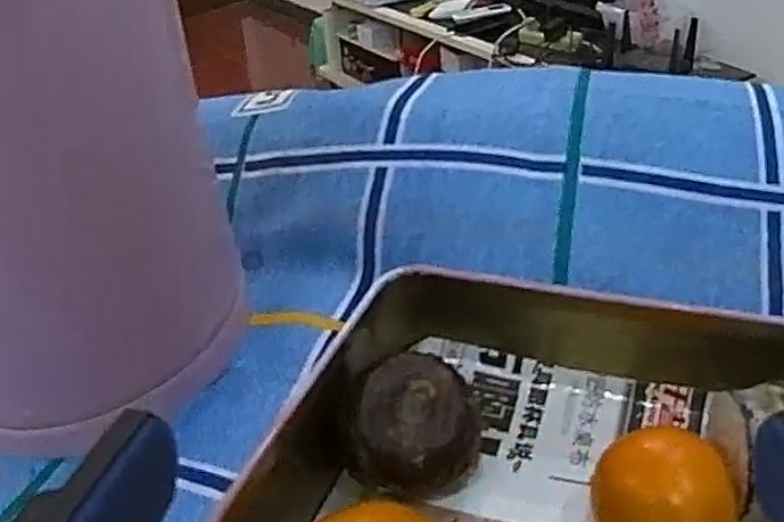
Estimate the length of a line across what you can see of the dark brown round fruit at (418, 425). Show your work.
Real size ≈ 3.7 cm
Endpoints: (346, 429), (482, 422)
Apparent size = √((482 − 346)² + (429 − 422)²) = 136 px
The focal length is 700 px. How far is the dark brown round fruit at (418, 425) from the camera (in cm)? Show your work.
Distance = focal length × real size / apparent size = 700 × 3.7 / 136 = 19.0 cm
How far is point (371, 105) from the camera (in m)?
0.306
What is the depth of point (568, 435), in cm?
20.3
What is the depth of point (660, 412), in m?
0.204
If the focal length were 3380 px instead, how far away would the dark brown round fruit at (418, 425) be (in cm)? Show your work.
Distance = focal length × real size / apparent size = 3380 × 3.7 / 136 = 92.0 cm
